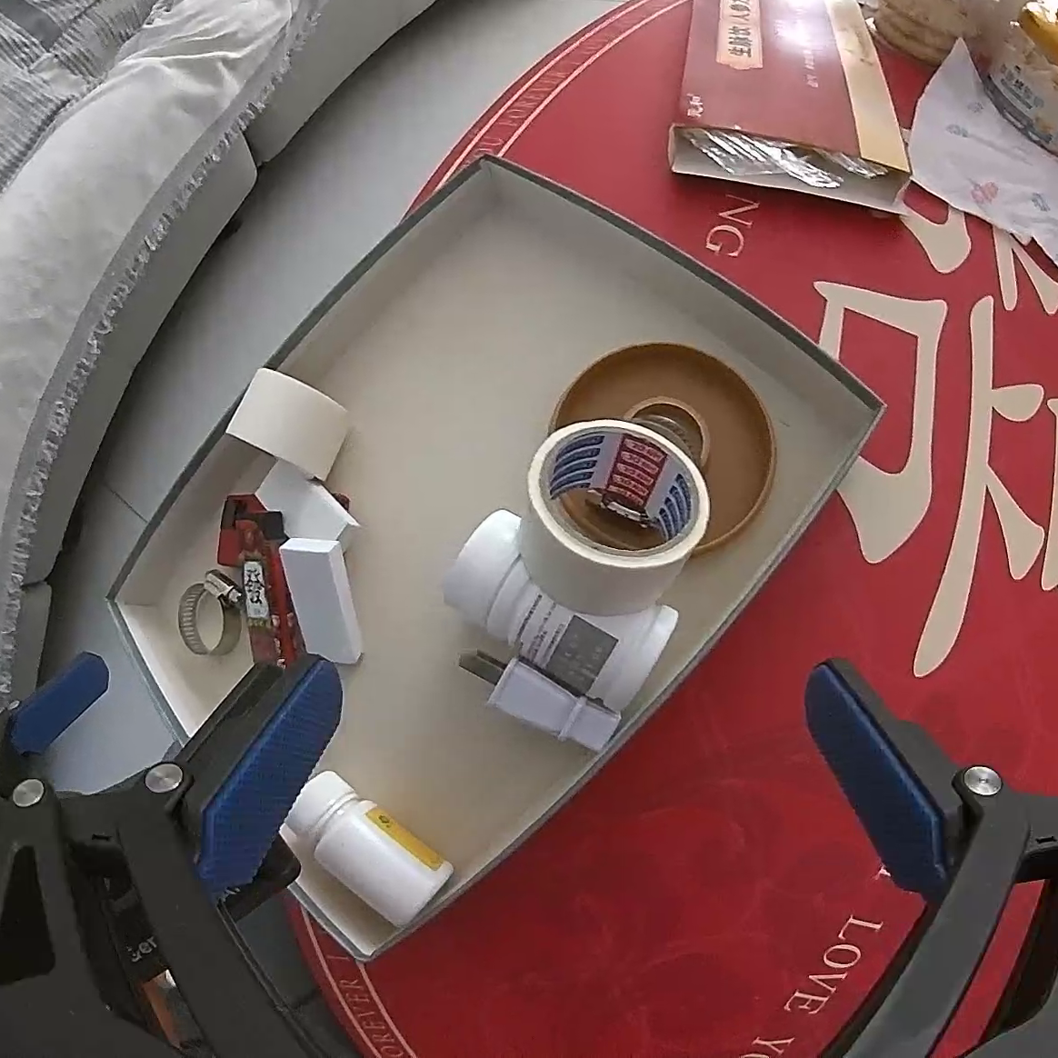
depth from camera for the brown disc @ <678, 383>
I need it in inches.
Approx. 8.1 inches
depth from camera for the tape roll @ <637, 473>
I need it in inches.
Approx. 7.1 inches
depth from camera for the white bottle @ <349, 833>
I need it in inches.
Approx. 6.5 inches
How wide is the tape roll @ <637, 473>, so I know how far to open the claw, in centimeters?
Approx. 5.0 centimeters
